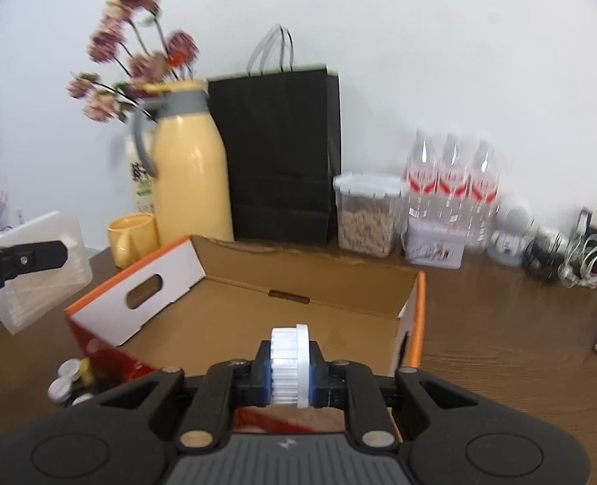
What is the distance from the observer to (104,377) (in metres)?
0.251

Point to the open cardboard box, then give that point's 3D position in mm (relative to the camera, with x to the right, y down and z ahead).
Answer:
(301, 304), at (4, 79, 394)

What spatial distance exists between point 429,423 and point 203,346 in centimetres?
30.3

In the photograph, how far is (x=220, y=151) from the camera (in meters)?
0.497

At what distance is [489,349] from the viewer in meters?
0.298

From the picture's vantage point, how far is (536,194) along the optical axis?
1.654ft

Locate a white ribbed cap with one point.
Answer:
(291, 366)

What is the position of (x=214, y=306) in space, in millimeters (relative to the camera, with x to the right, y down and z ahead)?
(-111, 83, 391)

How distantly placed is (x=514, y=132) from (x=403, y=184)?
0.919 ft

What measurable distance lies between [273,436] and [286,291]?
1.177ft

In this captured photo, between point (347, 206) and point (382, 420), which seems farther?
point (347, 206)

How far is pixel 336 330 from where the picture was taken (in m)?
0.346

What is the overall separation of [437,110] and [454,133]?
0.183 feet

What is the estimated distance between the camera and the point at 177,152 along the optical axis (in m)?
0.449

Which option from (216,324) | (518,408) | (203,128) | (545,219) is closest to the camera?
(518,408)

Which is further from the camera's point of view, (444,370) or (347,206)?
(347,206)

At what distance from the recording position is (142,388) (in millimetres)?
74

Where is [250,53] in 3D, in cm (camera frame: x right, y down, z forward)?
(-10.1, -42.1, 58.8)

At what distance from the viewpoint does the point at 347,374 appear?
91 mm
